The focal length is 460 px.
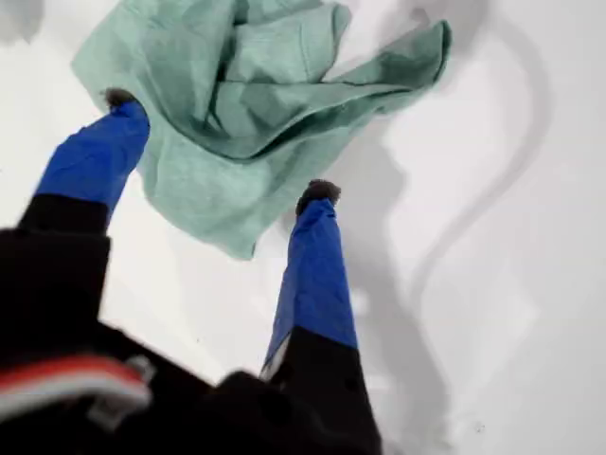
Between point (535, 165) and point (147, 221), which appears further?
point (147, 221)

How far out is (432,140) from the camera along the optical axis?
253 millimetres

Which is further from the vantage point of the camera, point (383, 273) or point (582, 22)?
point (383, 273)

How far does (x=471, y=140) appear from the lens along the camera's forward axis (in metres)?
0.24

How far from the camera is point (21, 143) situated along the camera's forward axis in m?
0.38

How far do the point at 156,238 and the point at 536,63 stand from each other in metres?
0.27

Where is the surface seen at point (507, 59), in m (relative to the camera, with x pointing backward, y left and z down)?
(-0.228, -0.101, -0.082)

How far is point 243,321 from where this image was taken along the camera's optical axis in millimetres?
340

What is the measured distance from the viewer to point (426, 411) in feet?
0.96

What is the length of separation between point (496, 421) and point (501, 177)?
145mm

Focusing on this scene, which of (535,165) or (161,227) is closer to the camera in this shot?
(535,165)

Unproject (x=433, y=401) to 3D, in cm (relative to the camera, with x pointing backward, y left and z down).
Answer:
(-28.9, -8.2, 10.7)

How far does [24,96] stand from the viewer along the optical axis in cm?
36.6

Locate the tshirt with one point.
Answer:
(255, 105)

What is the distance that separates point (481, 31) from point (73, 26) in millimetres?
270

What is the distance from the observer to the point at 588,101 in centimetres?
21.9

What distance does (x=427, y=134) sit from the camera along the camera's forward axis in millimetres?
253

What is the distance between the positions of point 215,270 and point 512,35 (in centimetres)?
23.6
